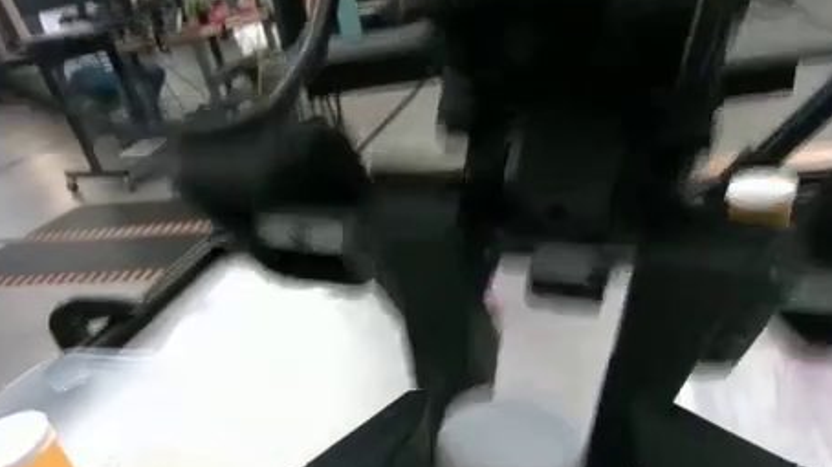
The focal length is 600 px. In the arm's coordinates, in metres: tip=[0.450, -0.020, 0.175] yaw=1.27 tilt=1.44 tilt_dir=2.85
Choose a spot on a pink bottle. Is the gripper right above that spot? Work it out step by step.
Pink bottle: at (508, 444)
Going straight down, the gripper lands at: (535, 427)
Gap right in the picture ≈ -0.005 m
Gap up in the picture ≈ -0.004 m
Picture right, in the arm's axes = (cos(yaw), sin(yaw)) = (cos(1.27), sin(1.27)) = (0.296, 0.955)
Picture up, in the arm's axes = (-sin(yaw), cos(yaw)) = (-0.955, 0.296)
Move = gap right × picture right + gap up × picture up = -0.005 × (0.296, 0.955) + (-0.004) × (-0.955, 0.296) = (0.002, -0.006) m
Goal = tip + move = (0.450, -0.020) + (0.002, -0.006) = (0.452, -0.026) m
Length of the move = √(0.002² + (-0.006)²) = 0.006 m
Lined up (within 0.02 m)? 0.006 < 0.02, so yes
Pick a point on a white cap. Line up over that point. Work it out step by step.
White cap: at (0, 447)
Going straight down, the gripper lands at: (535, 427)
Gap right in the picture ≈ -0.262 m
Gap up in the picture ≈ 0.141 m, after correcting for the viewing angle (in raw pixels, the point is below the landing spot)
Picture right, in the arm's axes = (cos(yaw), sin(yaw)) = (cos(1.27), sin(1.27)) = (0.296, 0.955)
Picture up, in the arm's axes = (-sin(yaw), cos(yaw)) = (-0.955, 0.296)
Move = gap right × picture right + gap up × picture up = -0.262 × (0.296, 0.955) + 0.141 × (-0.955, 0.296) = (-0.212, -0.208) m
Goal = tip + move = (0.450, -0.020) + (-0.212, -0.208) = (0.238, -0.228) m
Length of the move = √((-0.212)² + (-0.208)²) = 0.297 m
Lined up before moving (within 0.02 m)? 0.297 ≥ 0.02, so no
